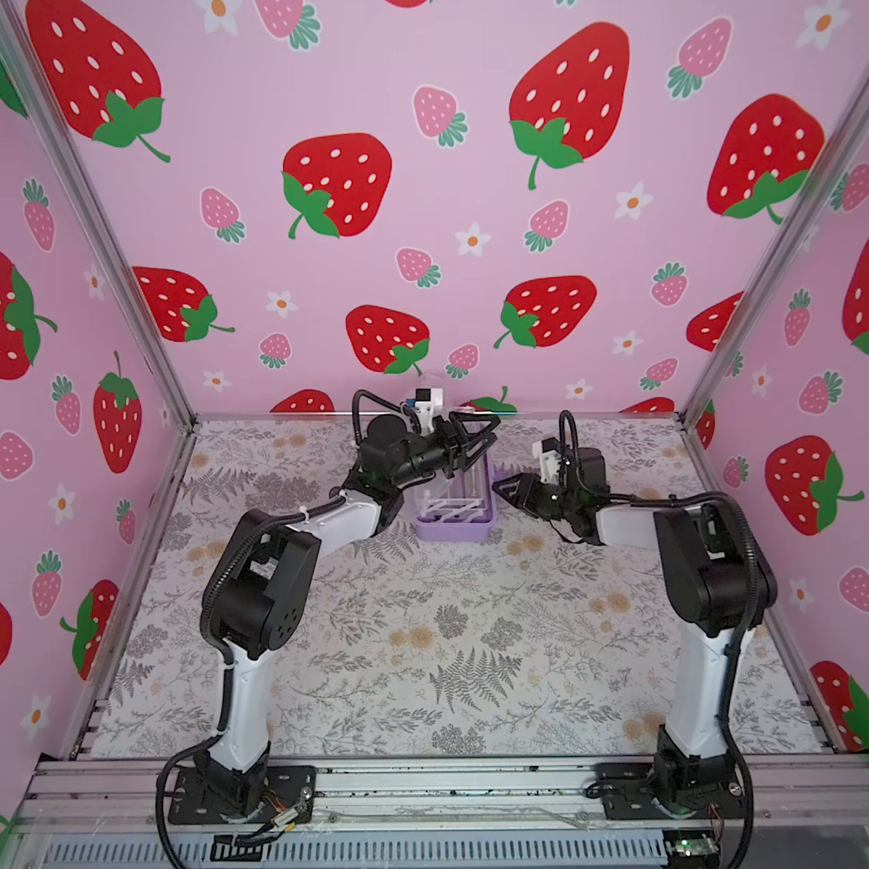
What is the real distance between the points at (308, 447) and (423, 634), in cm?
49.8
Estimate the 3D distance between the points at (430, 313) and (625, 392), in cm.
50.7
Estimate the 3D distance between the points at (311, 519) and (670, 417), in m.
0.993
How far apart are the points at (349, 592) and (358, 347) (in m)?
0.516
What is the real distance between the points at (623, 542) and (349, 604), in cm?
47.8
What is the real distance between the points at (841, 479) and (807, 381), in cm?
18.0
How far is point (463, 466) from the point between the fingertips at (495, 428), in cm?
8.1
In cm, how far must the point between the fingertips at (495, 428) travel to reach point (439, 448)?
10.9
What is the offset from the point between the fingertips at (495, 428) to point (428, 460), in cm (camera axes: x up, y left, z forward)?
-5.2, 11.1, -4.9
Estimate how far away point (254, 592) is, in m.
0.551
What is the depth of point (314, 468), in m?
1.150
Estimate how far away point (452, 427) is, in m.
0.790
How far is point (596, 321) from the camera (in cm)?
108.4
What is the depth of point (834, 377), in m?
0.848
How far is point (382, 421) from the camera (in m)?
0.751
